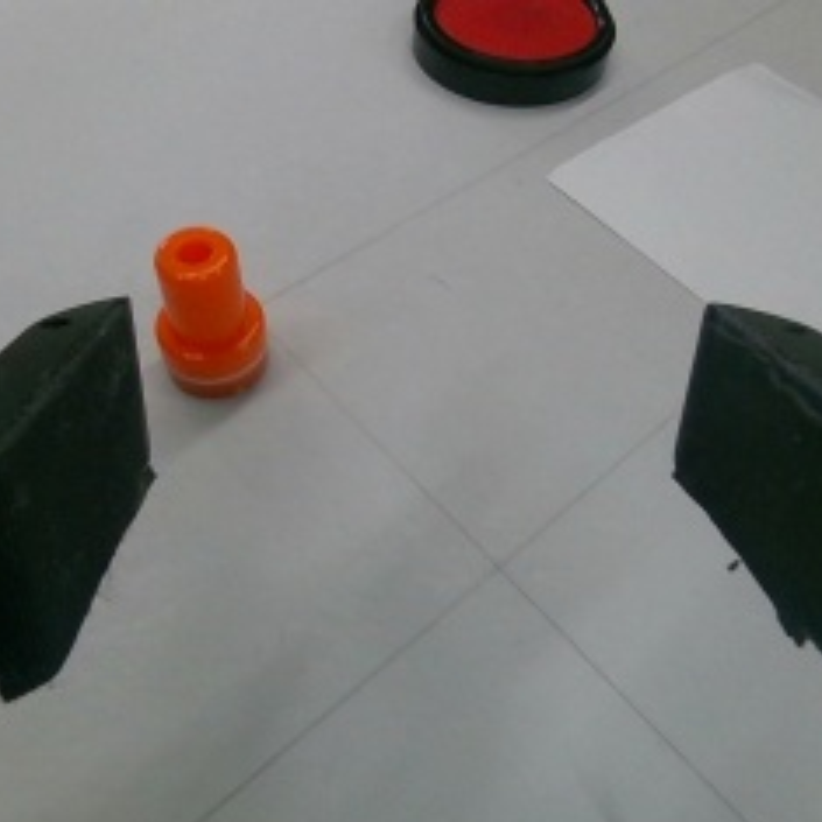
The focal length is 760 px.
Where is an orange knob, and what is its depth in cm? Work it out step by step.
Pixel: (211, 320)
Endpoints: (209, 229), (209, 397)
Size in the image = 397 - 229 = 168 px
Actual size ≈ 3.9 cm
Distance = focal length · actual size / size in the image = 760 · 3.9 / 168 = 17.6 cm
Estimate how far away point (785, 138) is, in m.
0.244
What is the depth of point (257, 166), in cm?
23.0
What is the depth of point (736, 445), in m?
0.096
